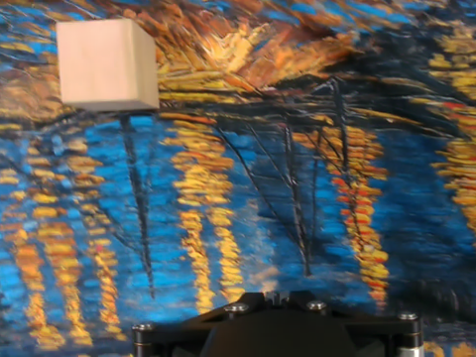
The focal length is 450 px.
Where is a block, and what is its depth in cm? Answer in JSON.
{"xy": [108, 65], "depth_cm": 34.5}
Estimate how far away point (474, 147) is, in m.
0.40
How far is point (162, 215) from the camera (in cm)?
41.0
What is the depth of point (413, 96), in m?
0.40
